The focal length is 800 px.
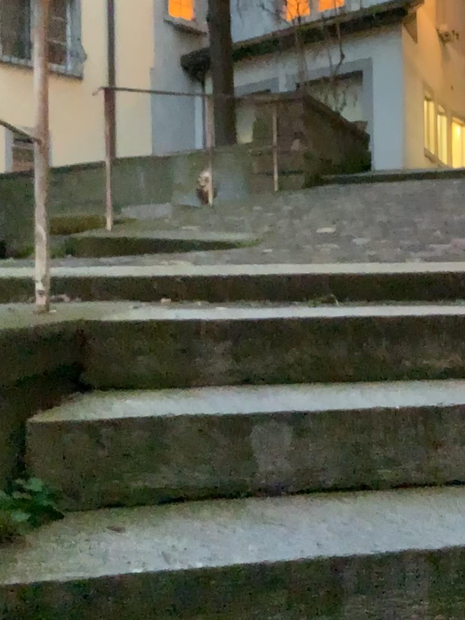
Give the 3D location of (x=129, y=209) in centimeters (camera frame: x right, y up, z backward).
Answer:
(-59, 58, -460)

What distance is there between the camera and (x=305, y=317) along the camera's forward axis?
1.98 m

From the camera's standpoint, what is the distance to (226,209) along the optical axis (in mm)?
4621

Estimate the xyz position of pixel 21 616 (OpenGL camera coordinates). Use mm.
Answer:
(-316, -458, -1245)

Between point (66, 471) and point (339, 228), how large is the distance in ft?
8.38

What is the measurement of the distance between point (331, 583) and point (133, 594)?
12.6 inches

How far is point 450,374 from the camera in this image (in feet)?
6.46

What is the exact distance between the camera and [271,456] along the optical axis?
5.39ft

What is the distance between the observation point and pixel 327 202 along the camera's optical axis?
4541 mm

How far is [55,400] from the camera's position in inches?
66.3

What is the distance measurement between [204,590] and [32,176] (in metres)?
1.13

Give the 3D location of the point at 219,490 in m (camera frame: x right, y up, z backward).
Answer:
(-0.03, -0.36, -1.62)

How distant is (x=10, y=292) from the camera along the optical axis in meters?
2.20

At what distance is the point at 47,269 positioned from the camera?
2.43 m

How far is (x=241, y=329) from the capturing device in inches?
79.1

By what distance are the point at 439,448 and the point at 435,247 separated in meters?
1.62

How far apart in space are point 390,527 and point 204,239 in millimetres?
2608
